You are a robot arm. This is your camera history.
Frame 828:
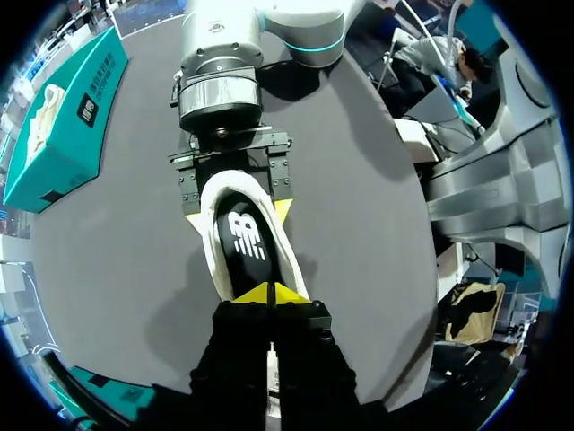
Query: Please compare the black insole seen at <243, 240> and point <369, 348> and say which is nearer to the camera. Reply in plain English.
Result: Of the two, the black insole seen at <243, 240> and point <369, 348>, the one nearest the camera is the black insole seen at <243, 240>.
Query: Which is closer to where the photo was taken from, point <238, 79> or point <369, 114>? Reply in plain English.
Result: Checking point <238, 79> against point <369, 114>, the one with less depth is point <238, 79>.
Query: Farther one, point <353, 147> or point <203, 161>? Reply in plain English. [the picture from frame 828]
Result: Comparing how far point <353, 147> and point <203, 161> are from the camera, the farther is point <353, 147>.
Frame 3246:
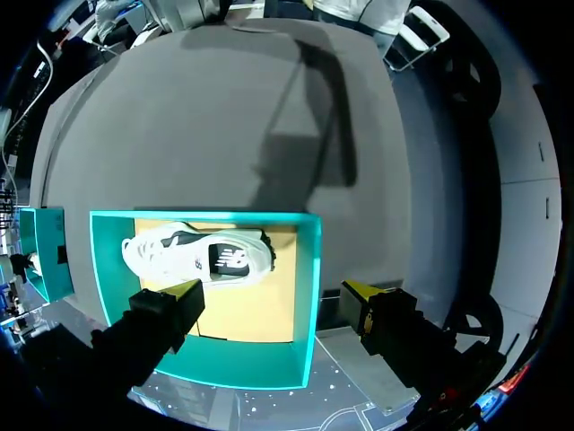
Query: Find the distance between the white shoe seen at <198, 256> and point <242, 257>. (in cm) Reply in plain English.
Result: Straight-line distance, the white shoe seen at <198, 256> to point <242, 257>: 7.7 centimetres.
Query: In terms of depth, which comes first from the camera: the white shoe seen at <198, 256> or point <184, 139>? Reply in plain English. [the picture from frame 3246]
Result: When the white shoe seen at <198, 256> and point <184, 139> are compared by distance to the camera, the closer is the white shoe seen at <198, 256>.
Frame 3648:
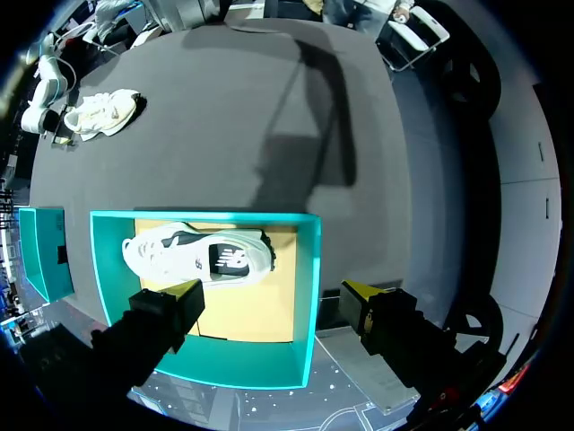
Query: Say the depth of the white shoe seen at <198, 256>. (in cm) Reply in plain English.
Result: The estimated depth of the white shoe seen at <198, 256> from the camera is 25.1 centimetres.
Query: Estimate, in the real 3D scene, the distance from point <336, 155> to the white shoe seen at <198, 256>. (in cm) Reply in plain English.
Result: The actual distance between point <336, 155> and the white shoe seen at <198, 256> is close to 31.8 centimetres.
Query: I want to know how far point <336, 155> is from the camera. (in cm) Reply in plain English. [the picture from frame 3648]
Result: Relative to the camera, point <336, 155> sits at a depth of 36.8 centimetres.
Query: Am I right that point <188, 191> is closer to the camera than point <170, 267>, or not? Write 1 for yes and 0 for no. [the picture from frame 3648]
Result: 0
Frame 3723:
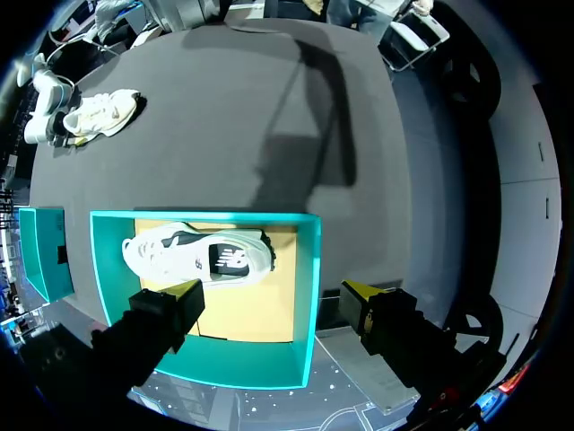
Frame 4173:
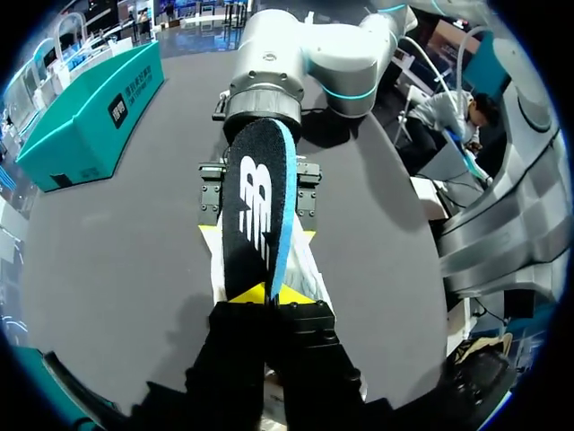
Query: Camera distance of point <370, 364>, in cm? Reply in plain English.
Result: Relative to the camera, point <370, 364> sits at a depth of 18.5 centimetres.
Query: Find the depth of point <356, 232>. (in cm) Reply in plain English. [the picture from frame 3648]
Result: Point <356, 232> is at a depth of 37.1 centimetres.
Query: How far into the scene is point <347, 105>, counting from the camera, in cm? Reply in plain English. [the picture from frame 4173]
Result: The distance between the lens and point <347, 105> is 26.6 centimetres.
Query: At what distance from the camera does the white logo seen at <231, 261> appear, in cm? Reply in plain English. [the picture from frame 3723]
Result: The camera depth at the white logo seen at <231, 261> is 30.2 centimetres.
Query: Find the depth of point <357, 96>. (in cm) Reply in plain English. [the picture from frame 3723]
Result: The z-distance from the camera to point <357, 96> is 37.1 centimetres.
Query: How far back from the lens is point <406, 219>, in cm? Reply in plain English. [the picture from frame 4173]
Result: The camera is separated from point <406, 219> by 30.3 centimetres.
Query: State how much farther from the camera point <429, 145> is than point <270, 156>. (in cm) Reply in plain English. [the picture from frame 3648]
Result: Depth-wise, point <429, 145> exceeds point <270, 156> by 77.1 centimetres.
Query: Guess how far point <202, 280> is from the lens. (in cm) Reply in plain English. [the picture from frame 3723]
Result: From the lens, point <202, 280> is about 25.3 centimetres away.
